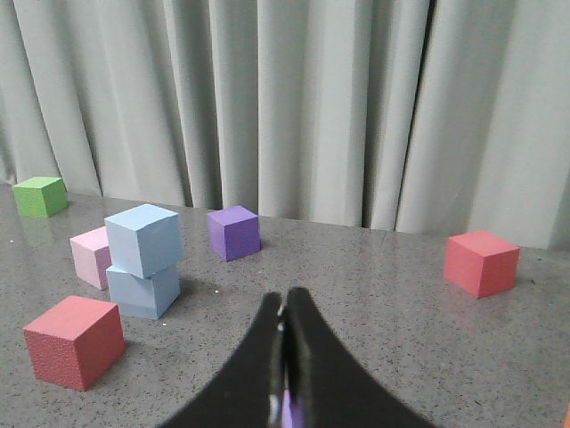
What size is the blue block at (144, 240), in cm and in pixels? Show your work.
True span ≈ 8.0 cm
Edge pixels: (110, 246), (180, 235)
Apparent span = sqrt((180 - 110)^2 + (246 - 235)^2) = 71 px
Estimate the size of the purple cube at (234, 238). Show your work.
True span ≈ 8.1 cm
Edge pixels: (231, 207), (237, 258)
Apparent span = sqrt((237 - 231)^2 + (258 - 207)^2) = 51 px
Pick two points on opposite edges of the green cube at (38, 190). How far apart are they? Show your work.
True span ≈ 8.2 cm
Edge pixels: (36, 176), (44, 216)
Apparent span = sqrt((44 - 36)^2 + (216 - 176)^2) = 41 px
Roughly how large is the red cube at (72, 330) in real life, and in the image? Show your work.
True span ≈ 9.6 cm
Edge pixels: (66, 297), (84, 389)
Apparent span = sqrt((84 - 66)^2 + (389 - 297)^2) = 94 px
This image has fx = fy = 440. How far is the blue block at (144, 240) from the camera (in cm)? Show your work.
Depth = focal length * true span / apparent span = 440 * 8.0 / 71 = 49.6 cm
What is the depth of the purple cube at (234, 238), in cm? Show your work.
Depth = focal length * true span / apparent span = 440 * 8.1 / 51 = 69.9 cm
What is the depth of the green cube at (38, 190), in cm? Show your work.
Depth = focal length * true span / apparent span = 440 * 8.2 / 41 = 88.0 cm
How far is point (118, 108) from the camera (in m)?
0.838
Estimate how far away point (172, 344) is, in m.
0.486
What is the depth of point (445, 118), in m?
0.676
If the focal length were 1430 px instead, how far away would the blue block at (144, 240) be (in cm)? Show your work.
Depth = focal length * true span / apparent span = 1430 * 8.0 / 71 = 161.1 cm
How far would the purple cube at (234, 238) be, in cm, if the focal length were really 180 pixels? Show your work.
Depth = focal length * true span / apparent span = 180 * 8.1 / 51 = 28.6 cm
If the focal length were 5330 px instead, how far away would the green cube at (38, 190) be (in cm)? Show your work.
Depth = focal length * true span / apparent span = 5330 * 8.2 / 41 = 1066.0 cm
